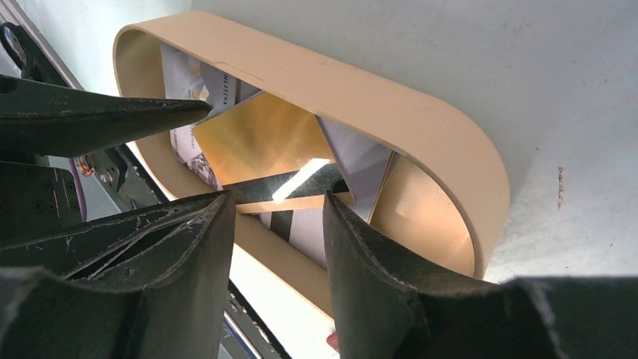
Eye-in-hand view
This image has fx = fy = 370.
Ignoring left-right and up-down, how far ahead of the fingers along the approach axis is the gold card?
Approx. 0.025 m.

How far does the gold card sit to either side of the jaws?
It comes to 0.007 m to the left.

